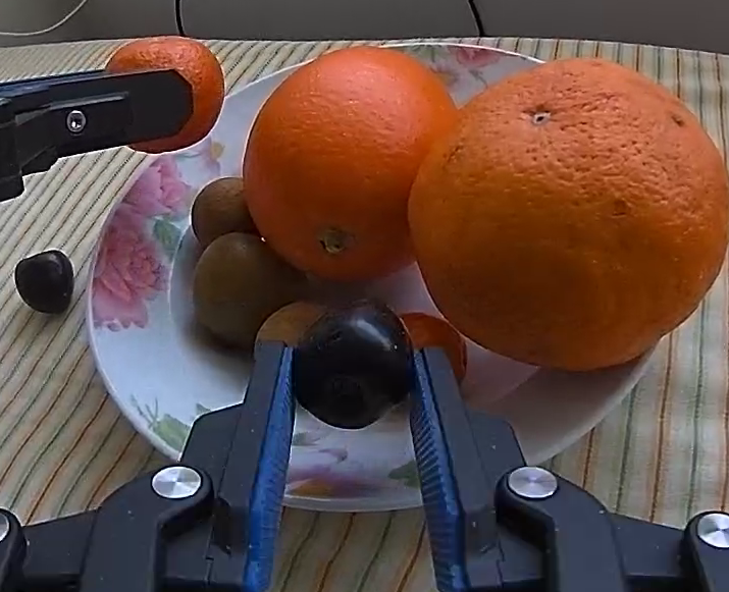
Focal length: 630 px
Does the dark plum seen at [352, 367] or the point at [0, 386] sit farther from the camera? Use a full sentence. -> Between the dark plum seen at [352, 367] and the point at [0, 386], the object deeper in the scene is the point at [0, 386].
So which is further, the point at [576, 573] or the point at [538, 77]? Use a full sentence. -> Ranking the point at [576, 573] and the point at [538, 77] by depth, the farther comes out as the point at [538, 77].
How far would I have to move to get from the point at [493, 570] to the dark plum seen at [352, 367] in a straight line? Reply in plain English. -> Straight-line distance, the point at [493, 570] to the dark plum seen at [352, 367]: 2.0 inches.
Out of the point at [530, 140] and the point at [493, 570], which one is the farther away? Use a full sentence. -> When the point at [530, 140] and the point at [493, 570] are compared by camera distance, the farther is the point at [530, 140].
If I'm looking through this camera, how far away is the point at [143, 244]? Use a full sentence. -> Looking through the camera, the point at [143, 244] is about 7.9 inches away.
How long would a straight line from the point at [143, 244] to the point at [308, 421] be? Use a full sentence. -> The vector from the point at [143, 244] to the point at [308, 421] has a length of 3.5 inches.
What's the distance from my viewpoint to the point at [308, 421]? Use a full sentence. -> In camera coordinates, the point at [308, 421] has a depth of 6.2 inches.
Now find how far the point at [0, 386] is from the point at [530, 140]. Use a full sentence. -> A straight line from the point at [530, 140] to the point at [0, 386] would be 7.9 inches long.
